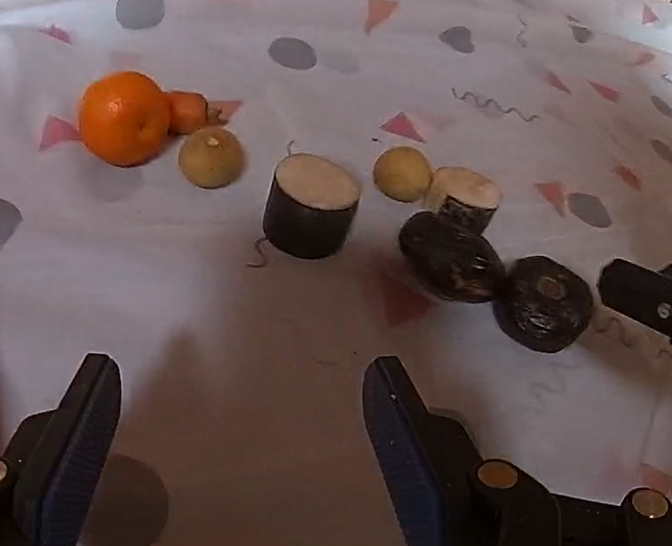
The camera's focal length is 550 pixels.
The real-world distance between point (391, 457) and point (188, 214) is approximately 6 inches.
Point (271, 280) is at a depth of 8 inches.
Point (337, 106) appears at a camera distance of 12 inches.
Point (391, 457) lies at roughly 4 inches from the camera.
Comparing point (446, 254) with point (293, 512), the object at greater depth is point (446, 254).
